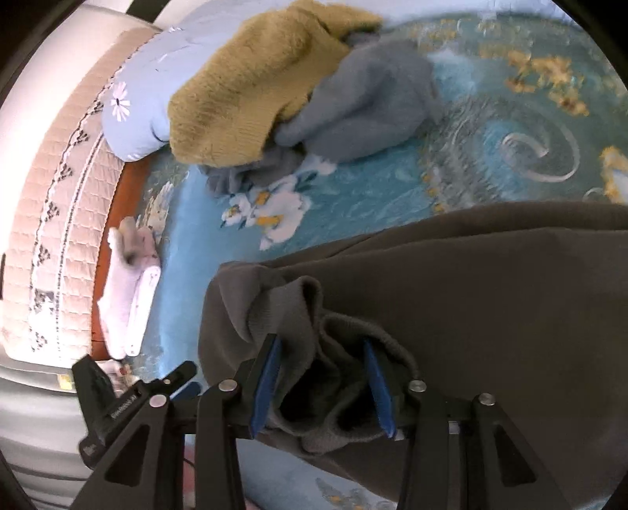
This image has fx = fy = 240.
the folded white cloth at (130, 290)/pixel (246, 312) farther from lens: the folded white cloth at (130, 290)
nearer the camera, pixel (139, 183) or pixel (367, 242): pixel (367, 242)
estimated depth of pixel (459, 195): 150 millimeters
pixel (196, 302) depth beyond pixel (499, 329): 252 millimeters
